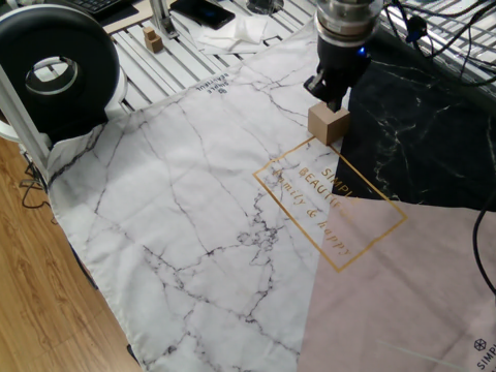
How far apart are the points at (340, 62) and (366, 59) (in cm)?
9.2
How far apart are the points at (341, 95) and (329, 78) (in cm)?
7.1
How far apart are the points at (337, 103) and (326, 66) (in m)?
0.102
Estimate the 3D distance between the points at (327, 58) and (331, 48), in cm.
2.2
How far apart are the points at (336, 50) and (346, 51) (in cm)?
1.4
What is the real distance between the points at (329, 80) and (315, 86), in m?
0.024
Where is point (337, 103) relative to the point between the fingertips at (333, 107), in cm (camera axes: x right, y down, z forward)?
0.5, -0.3, -2.6
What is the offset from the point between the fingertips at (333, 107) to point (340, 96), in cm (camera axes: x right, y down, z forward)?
1.0, -1.3, -3.3
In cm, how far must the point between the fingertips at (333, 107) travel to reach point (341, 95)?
3.7
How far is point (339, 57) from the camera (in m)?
0.669
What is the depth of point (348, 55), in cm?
66.5
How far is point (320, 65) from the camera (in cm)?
70.3
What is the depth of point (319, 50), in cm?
68.5
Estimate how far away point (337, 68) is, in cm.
71.1
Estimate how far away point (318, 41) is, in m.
0.680
